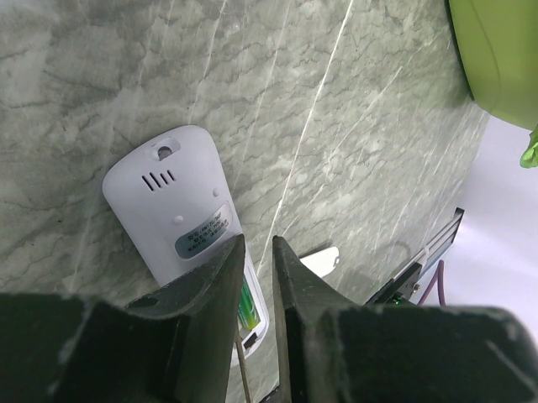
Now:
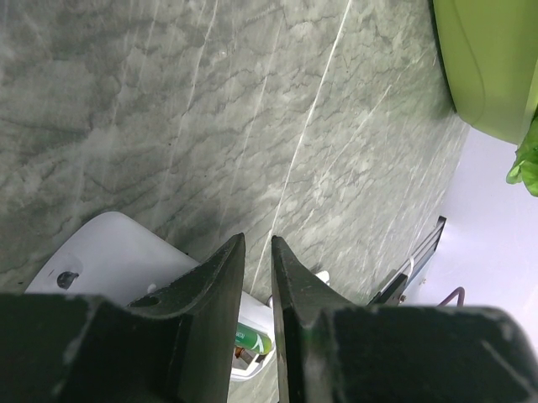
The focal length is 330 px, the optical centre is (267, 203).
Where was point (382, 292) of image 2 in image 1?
[394, 279]
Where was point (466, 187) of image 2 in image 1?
[486, 178]
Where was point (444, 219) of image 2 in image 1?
[461, 211]
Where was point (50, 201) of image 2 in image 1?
[85, 151]
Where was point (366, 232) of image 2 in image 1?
[378, 214]
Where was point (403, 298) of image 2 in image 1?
[416, 287]
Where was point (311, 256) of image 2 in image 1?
[321, 231]
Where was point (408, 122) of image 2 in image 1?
[420, 106]
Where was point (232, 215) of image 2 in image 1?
[244, 181]
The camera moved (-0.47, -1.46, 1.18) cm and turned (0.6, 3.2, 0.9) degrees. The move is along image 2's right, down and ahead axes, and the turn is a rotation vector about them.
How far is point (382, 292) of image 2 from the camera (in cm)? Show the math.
Match in image 1: (394, 279)
Lens distortion: small
Corrected for the turn = (394, 279) rotated by (-0.6, -3.2, -0.9) degrees = (375, 279)
Parallax in y = 279 - 292 = -13 px
Pixels from centre = 279 - 203 = 76 px
Depth = (focal length * move down - pixels from centre * move ahead) / parallax = (330 * (-1.46) - 76 * 1.18) / (-13) = (-481.8 - 89.68) / (-13) = -571.48 / (-13) = 44.0 cm
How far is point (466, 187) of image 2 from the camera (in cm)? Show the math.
Match in image 1: (486, 178)
Lens distortion: small
Corrected for the turn = (486, 178) rotated by (-0.6, -3.2, -0.9) degrees = (460, 179)
Parallax in y = 179 - 187 = -8 px, too small to triangulate
Estimated depth ~ 56.1 cm
